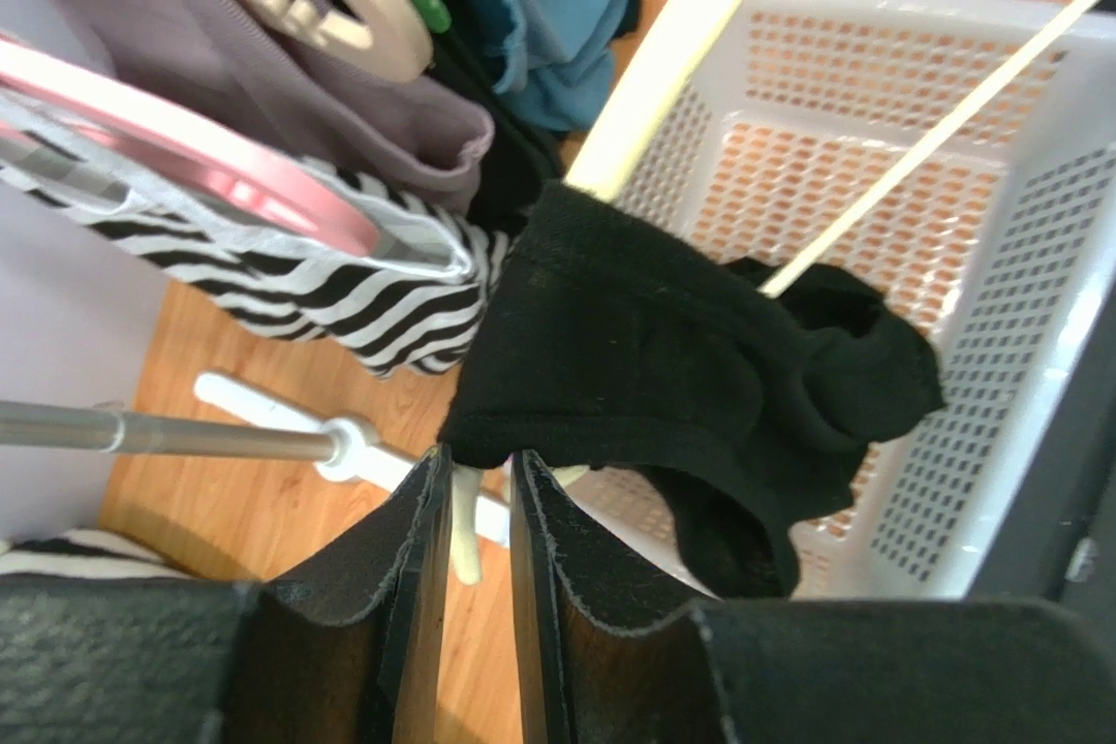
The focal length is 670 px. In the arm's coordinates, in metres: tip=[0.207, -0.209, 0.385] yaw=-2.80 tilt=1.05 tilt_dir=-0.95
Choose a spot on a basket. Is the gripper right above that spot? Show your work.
Basket: at (831, 75)
Spot straight below the gripper: (481, 463)
Offset right in the picture ≈ 0.089 m
Offset up in the picture ≈ 0.245 m
Picture right, in the arm's axes = (cos(yaw), sin(yaw)) = (cos(-2.80), sin(-2.80)) = (-0.942, -0.335)
Picture up, in the arm's axes = (-sin(yaw), cos(yaw)) = (0.335, -0.942)
Move = offset right × picture right + offset up × picture up = 0.089 × (-0.942, -0.335) + 0.245 × (0.335, -0.942) = (-0.002, -0.261) m
Target = tip + move = (0.207, -0.209) + (-0.002, -0.261) = (0.205, -0.470) m
Distance to move = √((-0.002)² + (-0.261)²) = 0.261 m
Lined up (within 0.02 m)? 0.261 ≥ 0.02, so no
